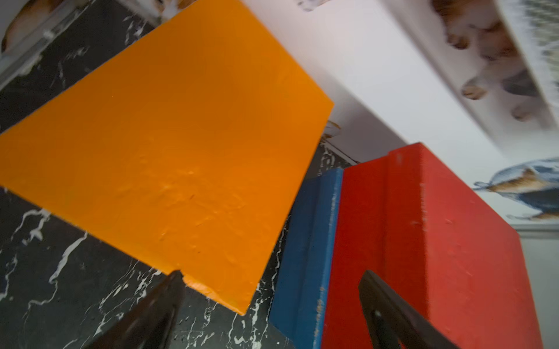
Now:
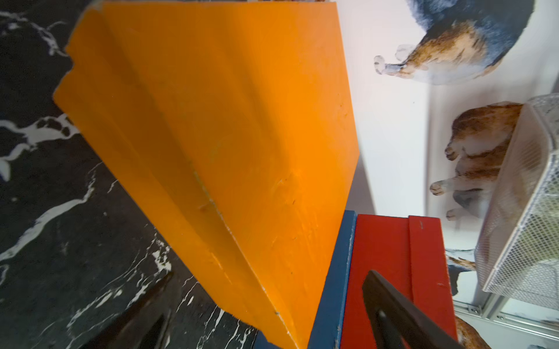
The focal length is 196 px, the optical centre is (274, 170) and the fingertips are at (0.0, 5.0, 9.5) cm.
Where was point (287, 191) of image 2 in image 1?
[178, 191]
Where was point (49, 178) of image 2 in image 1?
[61, 231]
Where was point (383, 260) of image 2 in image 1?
[363, 211]
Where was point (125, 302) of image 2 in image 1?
[132, 290]
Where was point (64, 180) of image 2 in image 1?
[69, 229]
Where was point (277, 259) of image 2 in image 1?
[173, 246]
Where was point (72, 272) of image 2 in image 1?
[92, 278]
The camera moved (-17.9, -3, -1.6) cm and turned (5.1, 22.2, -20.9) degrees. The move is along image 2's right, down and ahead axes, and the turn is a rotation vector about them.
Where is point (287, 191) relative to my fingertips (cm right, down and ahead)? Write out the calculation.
Same point in image 1: (178, 191)
Lens distortion: small
With the camera's turn undone = (178, 191) rotated by (-5.1, -22.2, 20.9) degrees = (49, 153)
Disparity in x = 49 − 287 = -238 px
Pixels from centre = 49 − 274 = -225 px
Depth = (focal length × move right − pixels from centre × move ahead) ÷ disparity = (196 × (-17.9) − (-225) × (-1.6)) ÷ (-238) = (-3508.4 − 360) ÷ (-238) = -3868.4 ÷ (-238) = 16.3 cm
Right of the camera = (x − centre x) × depth ÷ focal length = (287 − 274) × 16.3 ÷ 196 = 1.1 cm
Down from the camera = (y − centre y) × depth ÷ focal length = (191 − 170) × 16.3 ÷ 196 = 1.7 cm
From the fingertips = (right, down, depth) − fingertips = (1.1, 1.7, 16.3) − (0.0, 5.0, 9.5) = (1.1, -3.3, 6.8) cm
Between the fingers? no
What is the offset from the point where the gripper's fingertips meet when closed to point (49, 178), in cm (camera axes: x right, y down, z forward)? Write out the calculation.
Same point in image 1: (61, 231)
Lens distortion: small
With the camera's turn undone = (61, 231) rotated by (-5.1, -22.2, 20.9) degrees = (-294, 134)
Disparity in x = -294 − 49 = -343 px
Pixels from centre = -294 − 274 = -568 px
Depth = (focal length × move right − pixels from centre × move ahead) ÷ disparity = (196 × (-17.9) − (-568) × (-1.6)) ÷ (-343) = (-3508.4 − 908.8) ÷ (-343) = -4417.2 ÷ (-343) = 12.9 cm
Right of the camera = (x − centre x) × depth ÷ focal length = (49 − 274) × 12.9 ÷ 196 = -14.8 cm
Down from the camera = (y − centre y) × depth ÷ focal length = (178 − 170) × 12.9 ÷ 196 = 0.5 cm
From the fingertips = (right, down, depth) − fingertips = (-14.8, 0.5, 12.9) − (0.0, 5.0, 9.5) = (-14.8, -4.5, 3.4) cm
Between the fingers? no
